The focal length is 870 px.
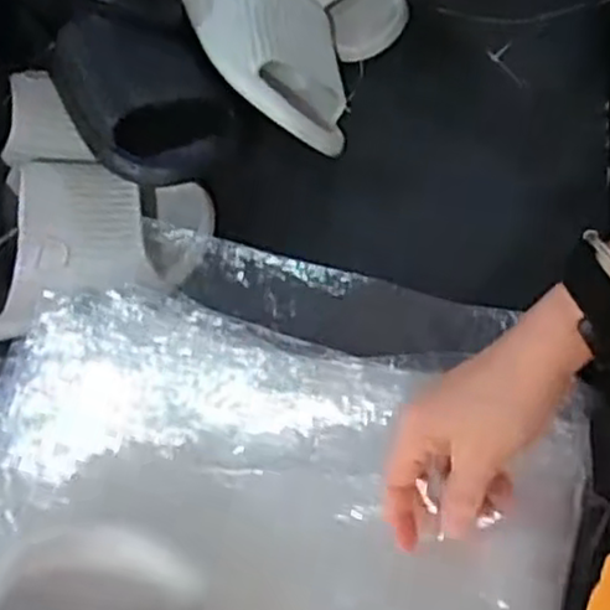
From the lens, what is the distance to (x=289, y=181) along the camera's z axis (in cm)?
63.3

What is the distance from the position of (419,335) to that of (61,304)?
0.214 metres

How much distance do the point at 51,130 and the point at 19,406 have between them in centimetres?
22.4

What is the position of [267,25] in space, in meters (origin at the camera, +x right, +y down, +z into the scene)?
(-0.027, -0.206, 0.628)

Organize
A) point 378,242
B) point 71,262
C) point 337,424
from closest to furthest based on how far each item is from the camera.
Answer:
point 337,424, point 71,262, point 378,242

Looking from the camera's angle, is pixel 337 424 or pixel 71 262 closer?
pixel 337 424

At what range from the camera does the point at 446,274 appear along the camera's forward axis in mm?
645

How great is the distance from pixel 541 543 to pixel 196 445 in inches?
7.72

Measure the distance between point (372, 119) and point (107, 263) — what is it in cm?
23.4

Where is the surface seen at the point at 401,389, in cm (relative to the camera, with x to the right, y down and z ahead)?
(5.8, 4.9, 52.5)

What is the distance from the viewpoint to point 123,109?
58.2 centimetres

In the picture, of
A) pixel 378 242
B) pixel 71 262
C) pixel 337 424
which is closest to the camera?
pixel 337 424

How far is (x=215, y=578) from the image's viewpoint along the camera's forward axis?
0.470 meters

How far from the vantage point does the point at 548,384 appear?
0.420 m

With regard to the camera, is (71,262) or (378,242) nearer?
(71,262)

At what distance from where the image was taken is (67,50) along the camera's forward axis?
2.034ft

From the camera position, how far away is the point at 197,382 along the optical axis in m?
0.523

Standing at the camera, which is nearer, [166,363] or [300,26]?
[166,363]

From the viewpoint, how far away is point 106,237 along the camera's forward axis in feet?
1.932

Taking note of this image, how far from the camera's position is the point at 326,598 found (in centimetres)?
47.0

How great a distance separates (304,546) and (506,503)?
0.111 meters

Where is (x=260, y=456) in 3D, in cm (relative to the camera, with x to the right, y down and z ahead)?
(-2.3, 8.4, 51.0)

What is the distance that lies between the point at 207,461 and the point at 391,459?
0.352 ft
